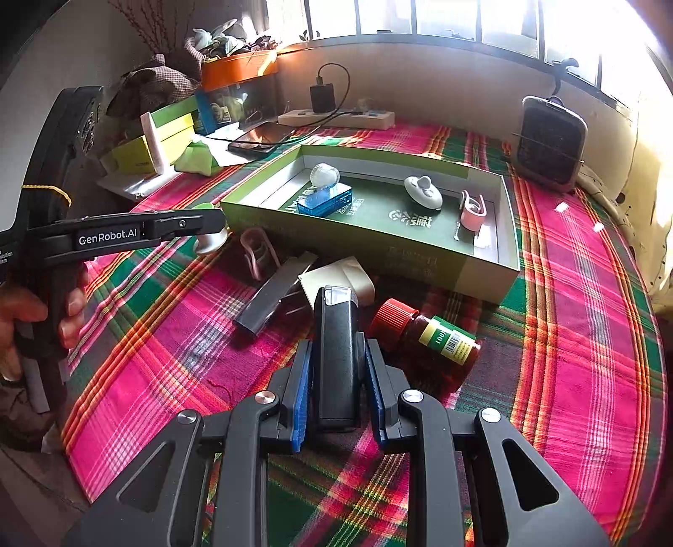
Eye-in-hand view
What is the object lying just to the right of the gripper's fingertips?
A bottle with a red cap
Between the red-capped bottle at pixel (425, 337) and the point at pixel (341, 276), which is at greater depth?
The point at pixel (341, 276) is further away.
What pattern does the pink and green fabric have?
Plaid (checked)
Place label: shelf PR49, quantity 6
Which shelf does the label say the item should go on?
The item should go on shelf PR49.
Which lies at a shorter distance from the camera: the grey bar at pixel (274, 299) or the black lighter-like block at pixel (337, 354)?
The black lighter-like block is closer to the camera.
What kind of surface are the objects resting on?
A table covered with a cloth
